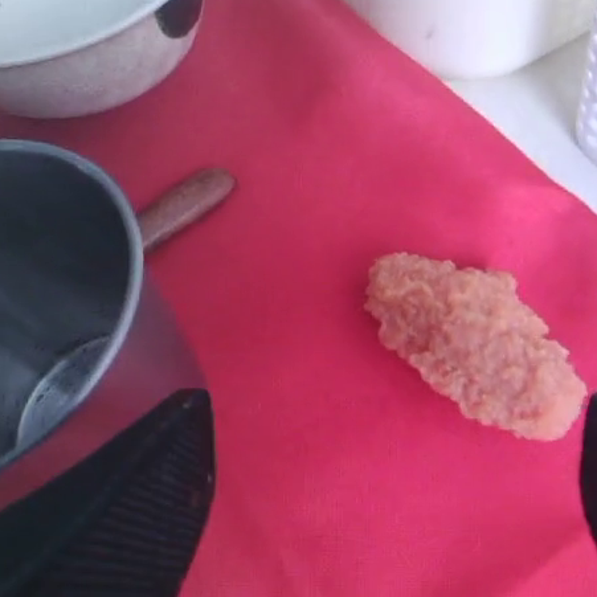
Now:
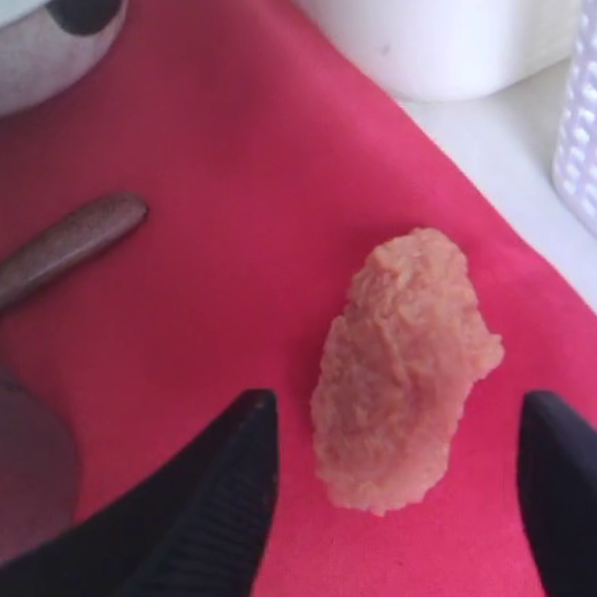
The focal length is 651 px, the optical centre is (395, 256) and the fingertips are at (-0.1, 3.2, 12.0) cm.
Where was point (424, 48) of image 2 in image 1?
[464, 30]
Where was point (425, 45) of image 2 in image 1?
[465, 28]
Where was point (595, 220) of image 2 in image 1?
out of view
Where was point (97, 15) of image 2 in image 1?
[186, 20]
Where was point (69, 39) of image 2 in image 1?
[167, 40]
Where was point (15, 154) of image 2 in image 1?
[118, 141]
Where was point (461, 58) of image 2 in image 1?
[495, 38]
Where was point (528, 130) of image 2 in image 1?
[553, 98]
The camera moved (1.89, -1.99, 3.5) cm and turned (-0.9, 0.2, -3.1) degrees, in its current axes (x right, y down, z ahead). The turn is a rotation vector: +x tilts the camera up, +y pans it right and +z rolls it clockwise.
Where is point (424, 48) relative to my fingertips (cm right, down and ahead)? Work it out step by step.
Same point in image 1: (464, 30)
Lens distortion: small
Without the rotation = (464, 30) rotated by (0.9, -0.2, 3.1) degrees = (475, 23)
Shift in x = 475 - 424 = 51 px
Pixels from centre = 475 - 395 = 80 px
Depth = (focal length × move right - pixels from centre × move ahead) / shift = (651 × 1.89 - 80 × 3.5) / 51 = (1230.39 - 280) / 51 = 950.39 / 51 = 18.6 cm
Right of the camera = (x - centre x) × depth / focal length = (424 - 395) × 18.6 / 651 = 0.8 cm
Down from the camera = (y - centre y) × depth / focal length = (48 - 256) × 18.6 / 651 = -5.9 cm
From the fingertips = (right, down, depth) - fingertips = (0.8, -5.9, 18.6) - (-0.1, 3.2, 12.0) = (0.9, -9.1, 6.6) cm
Between the fingers? no
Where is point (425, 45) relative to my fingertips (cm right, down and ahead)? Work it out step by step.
Same point in image 1: (465, 28)
Lens distortion: small
Without the rotation = (465, 28) rotated by (0.9, -0.2, 3.1) degrees = (476, 21)
Shift in x = 476 - 425 = 51 px
Pixels from centre = 476 - 395 = 81 px
Depth = (focal length × move right - pixels from centre × move ahead) / shift = (651 × 1.89 - 81 × 3.5) / 51 = (1230.39 - 283.5) / 51 = 946.89 / 51 = 18.6 cm
Right of the camera = (x - centre x) × depth / focal length = (425 - 395) × 18.6 / 651 = 0.9 cm
Down from the camera = (y - centre y) × depth / focal length = (45 - 256) × 18.6 / 651 = -6.0 cm
From the fingertips = (right, down, depth) - fingertips = (0.9, -6.0, 18.6) - (-0.1, 3.2, 12.0) = (1.0, -9.2, 6.6) cm
Between the fingers? no
